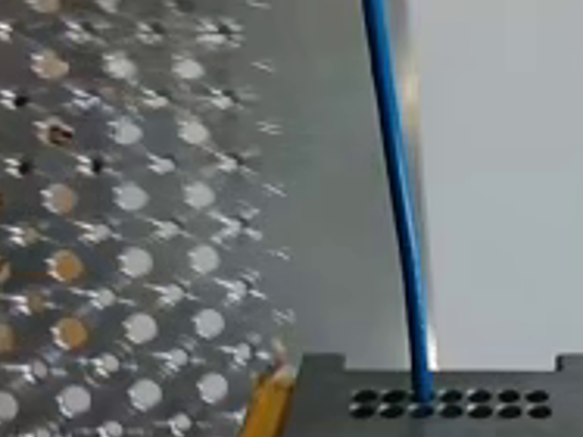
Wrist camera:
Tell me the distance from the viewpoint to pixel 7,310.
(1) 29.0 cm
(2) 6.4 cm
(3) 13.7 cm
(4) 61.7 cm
1

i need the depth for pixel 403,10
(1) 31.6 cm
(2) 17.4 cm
1

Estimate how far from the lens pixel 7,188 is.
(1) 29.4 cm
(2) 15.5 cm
1

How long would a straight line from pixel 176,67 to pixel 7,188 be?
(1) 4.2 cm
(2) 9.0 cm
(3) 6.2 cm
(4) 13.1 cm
3

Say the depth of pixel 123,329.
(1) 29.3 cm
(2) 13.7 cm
1

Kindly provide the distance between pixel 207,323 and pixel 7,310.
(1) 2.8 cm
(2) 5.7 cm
2

